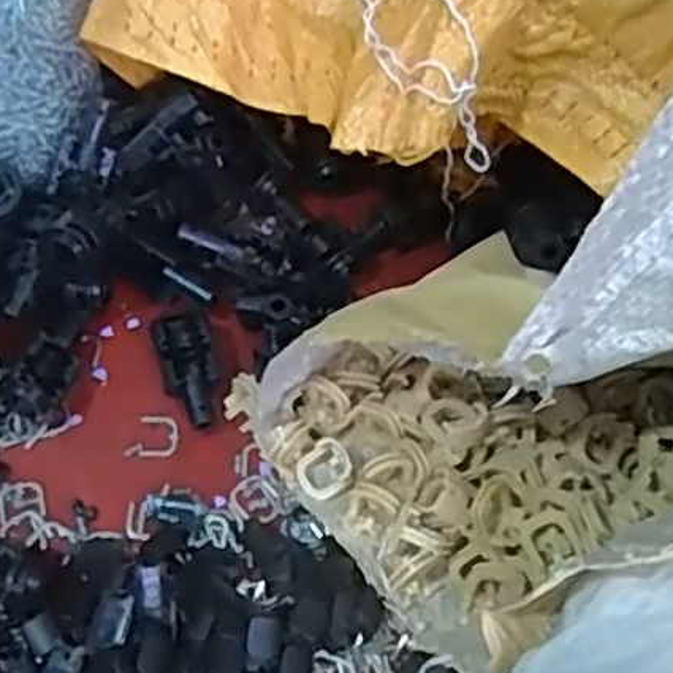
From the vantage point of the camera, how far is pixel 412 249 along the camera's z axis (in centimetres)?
47.3

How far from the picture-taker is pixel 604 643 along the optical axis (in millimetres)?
300

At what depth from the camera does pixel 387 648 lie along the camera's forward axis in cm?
37.0

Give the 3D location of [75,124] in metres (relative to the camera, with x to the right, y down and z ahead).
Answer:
(-0.122, -0.098, 0.438)

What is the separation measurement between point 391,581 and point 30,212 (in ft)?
0.74

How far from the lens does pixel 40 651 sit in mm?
348

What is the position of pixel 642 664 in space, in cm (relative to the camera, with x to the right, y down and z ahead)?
(9.2, 10.0, 28.5)

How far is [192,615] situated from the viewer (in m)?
0.36

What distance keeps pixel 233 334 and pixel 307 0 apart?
152 mm

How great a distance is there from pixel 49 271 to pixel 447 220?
0.19m

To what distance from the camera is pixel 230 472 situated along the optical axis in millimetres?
403

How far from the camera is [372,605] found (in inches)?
14.66

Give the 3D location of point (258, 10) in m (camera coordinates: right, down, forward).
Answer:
(-0.035, -0.141, 0.417)

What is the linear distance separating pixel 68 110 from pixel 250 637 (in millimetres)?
250

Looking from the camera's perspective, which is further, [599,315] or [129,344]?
[129,344]

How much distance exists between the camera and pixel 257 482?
40.1 cm

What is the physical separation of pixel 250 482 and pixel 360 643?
82 mm

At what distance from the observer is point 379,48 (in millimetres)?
373

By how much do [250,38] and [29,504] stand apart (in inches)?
8.76
